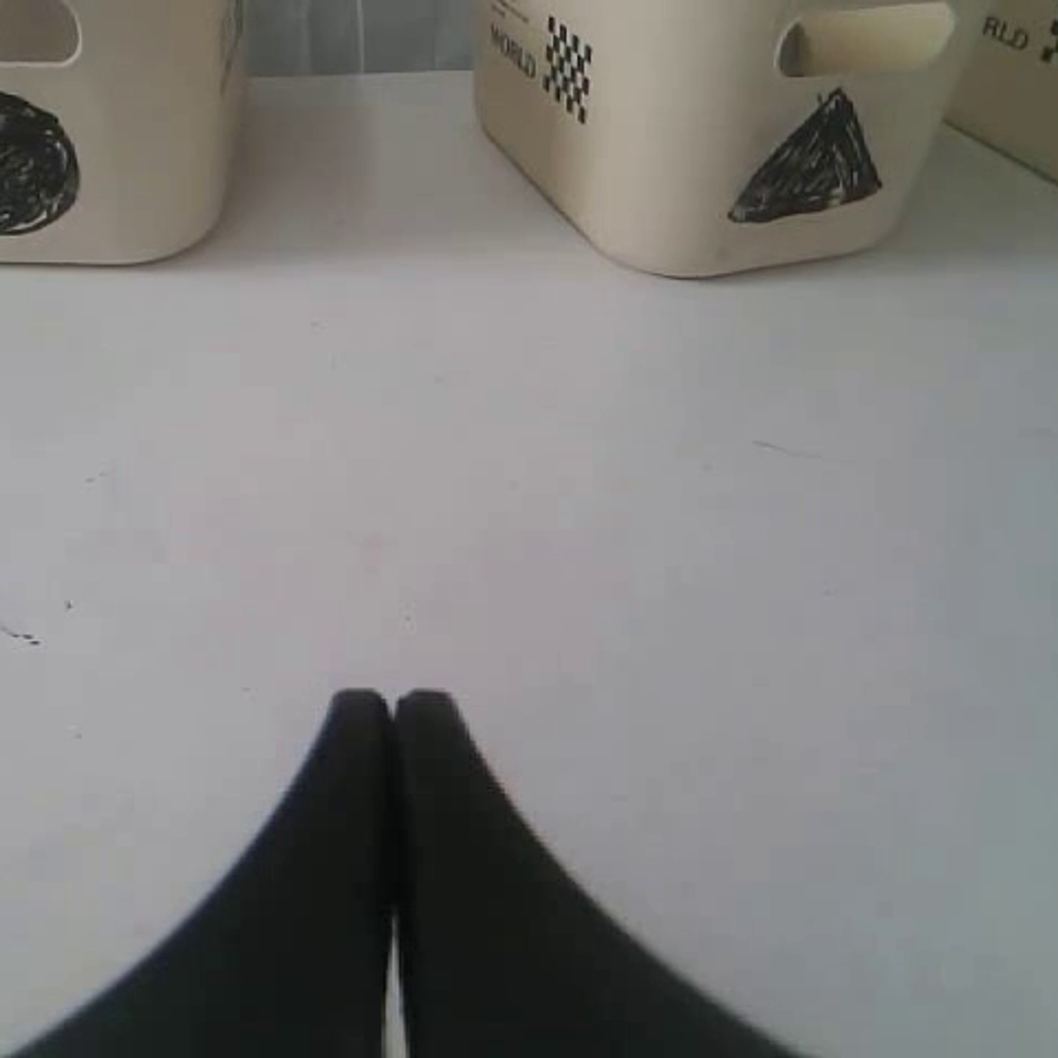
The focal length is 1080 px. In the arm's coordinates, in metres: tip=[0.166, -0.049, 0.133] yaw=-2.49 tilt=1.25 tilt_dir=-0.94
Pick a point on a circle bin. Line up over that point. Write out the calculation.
Circle bin: at (150, 133)
Where the gripper would land: below the picture
Gap right in the picture ~ -0.089 m
Gap up in the picture ~ 0.358 m
Picture right, in the arm's axes = (cos(yaw), sin(yaw)) = (cos(-2.49), sin(-2.49)) = (-0.795, -0.606)
Picture up, in the arm's axes = (-sin(yaw), cos(yaw)) = (0.606, -0.795)
Move = gap right * picture right + gap up * picture up = -0.089 * (-0.795, -0.606) + 0.358 * (0.606, -0.795) = (0.288, -0.231) m
Target = tip + move = (0.166, -0.049) + (0.288, -0.231) = (0.454, -0.280) m
Distance to move = sqrt(0.288**2 + (-0.231)**2) = 0.369 m
Lined up before the move (within 0.02 m)? 0.369 >= 0.02, so no
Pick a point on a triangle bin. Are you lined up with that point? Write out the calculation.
Triangle bin: at (646, 179)
Where the gripper would land: below the picture
Gap right in the picture ~ 0.116 m
Gap up in the picture ~ 0.360 m
Picture right, in the arm's axes = (cos(yaw), sin(yaw)) = (cos(-2.49), sin(-2.49)) = (-0.795, -0.606)
Picture up, in the arm's axes = (-sin(yaw), cos(yaw)) = (0.606, -0.795)
Move = gap right * picture right + gap up * picture up = 0.116 * (-0.795, -0.606) + 0.360 * (0.606, -0.795) = (0.126, -0.356) m
Target = tip + move = (0.166, -0.049) + (0.126, -0.356) = (0.292, -0.405) m
Distance to move = sqrt(0.126**2 + (-0.356)**2) = 0.378 m
Lined up (within 0.02 m)? 0.378 >= 0.02, so no
